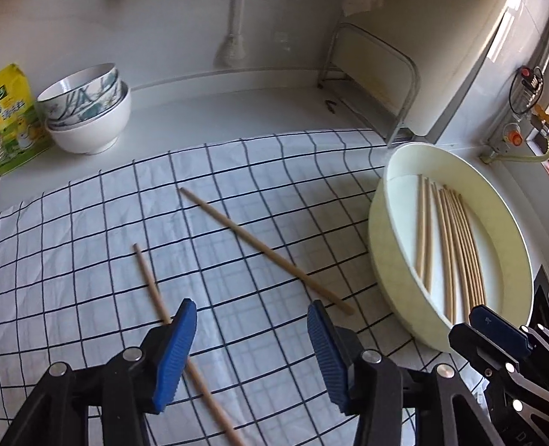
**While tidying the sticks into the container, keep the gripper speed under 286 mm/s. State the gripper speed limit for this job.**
286 mm/s

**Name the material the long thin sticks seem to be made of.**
Wood or bamboo

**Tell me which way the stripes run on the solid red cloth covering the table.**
The cloth isn't solid red; it is white with a dark grid pattern.

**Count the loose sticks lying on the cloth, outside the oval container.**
Two sticks

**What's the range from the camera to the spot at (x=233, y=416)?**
18.3 cm.

